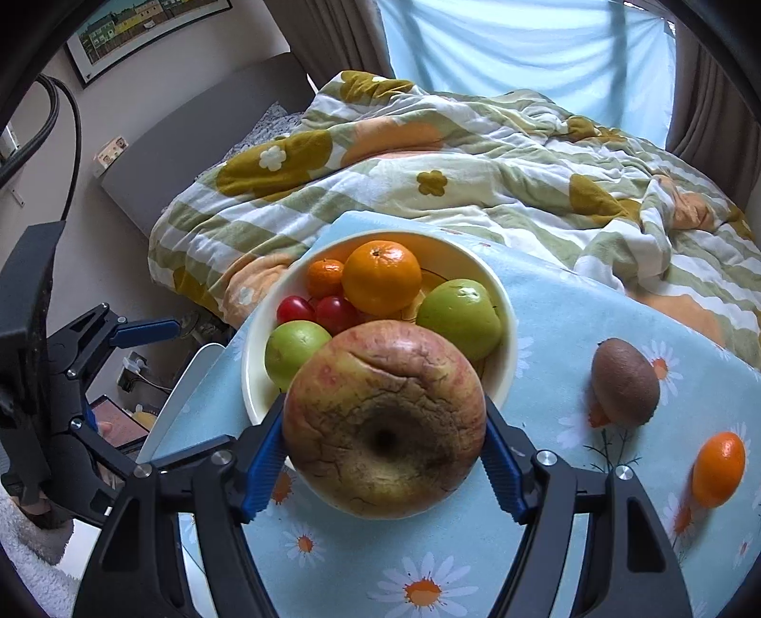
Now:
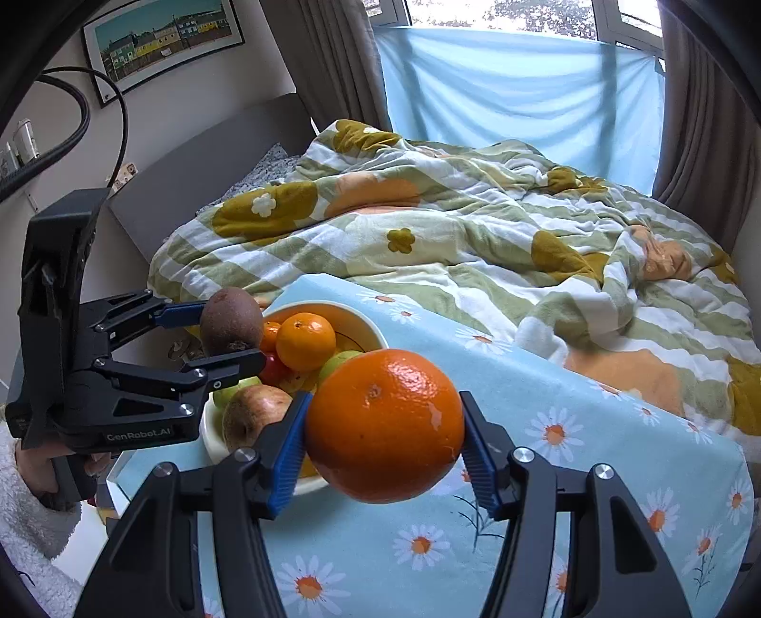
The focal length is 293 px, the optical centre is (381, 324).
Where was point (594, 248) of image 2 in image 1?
[625, 194]
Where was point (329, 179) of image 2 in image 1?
[343, 126]
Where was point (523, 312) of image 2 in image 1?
[572, 254]
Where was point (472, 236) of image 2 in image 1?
[507, 177]
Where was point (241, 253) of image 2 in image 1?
[252, 211]
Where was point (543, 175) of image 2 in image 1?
[563, 122]
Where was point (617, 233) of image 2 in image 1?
[645, 181]
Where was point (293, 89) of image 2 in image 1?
[287, 49]
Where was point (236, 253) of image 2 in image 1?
[246, 211]
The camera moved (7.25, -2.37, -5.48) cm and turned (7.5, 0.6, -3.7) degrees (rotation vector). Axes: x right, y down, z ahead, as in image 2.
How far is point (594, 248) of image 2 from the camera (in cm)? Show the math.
Same point in image 1: (625, 194)
Lens distortion: too large to triangulate
Depth ≈ 55.3 cm
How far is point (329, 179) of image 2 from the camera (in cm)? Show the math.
Same point in image 1: (343, 126)
Lens distortion: too large to triangulate
Depth ≈ 73.6 cm
